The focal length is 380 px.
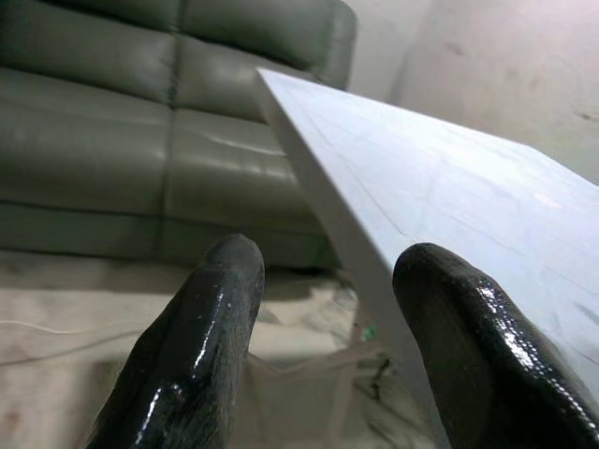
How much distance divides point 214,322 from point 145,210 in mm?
971

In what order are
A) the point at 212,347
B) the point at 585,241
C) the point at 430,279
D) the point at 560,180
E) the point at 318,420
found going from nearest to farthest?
the point at 212,347 < the point at 430,279 < the point at 585,241 < the point at 560,180 < the point at 318,420

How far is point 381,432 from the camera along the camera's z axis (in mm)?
956

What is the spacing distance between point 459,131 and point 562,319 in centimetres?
63.0

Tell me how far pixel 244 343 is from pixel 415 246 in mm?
49

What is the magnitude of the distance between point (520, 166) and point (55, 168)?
0.982 metres

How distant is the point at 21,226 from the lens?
929 mm

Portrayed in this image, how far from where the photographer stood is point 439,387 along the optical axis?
0.250ft

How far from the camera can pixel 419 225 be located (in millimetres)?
330

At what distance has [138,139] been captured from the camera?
923 mm

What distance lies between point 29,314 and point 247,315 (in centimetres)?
107.0

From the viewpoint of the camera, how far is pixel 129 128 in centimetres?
95.6

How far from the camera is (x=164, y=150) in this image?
92.9 centimetres

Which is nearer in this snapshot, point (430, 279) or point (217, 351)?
point (217, 351)

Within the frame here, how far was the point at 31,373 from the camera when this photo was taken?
2.728 feet

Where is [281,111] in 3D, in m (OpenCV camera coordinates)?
(-0.030, -0.164, 0.542)

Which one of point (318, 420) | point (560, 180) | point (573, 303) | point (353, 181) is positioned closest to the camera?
point (573, 303)

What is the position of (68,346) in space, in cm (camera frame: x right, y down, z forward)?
(-55.1, 28.4, 88.8)

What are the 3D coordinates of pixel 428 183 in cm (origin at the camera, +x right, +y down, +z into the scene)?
(15.0, -5.0, 45.0)

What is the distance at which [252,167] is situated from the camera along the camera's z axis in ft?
3.337

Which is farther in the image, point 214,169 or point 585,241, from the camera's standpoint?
point 214,169

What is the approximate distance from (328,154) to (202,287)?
365mm

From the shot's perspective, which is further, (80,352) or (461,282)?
(80,352)
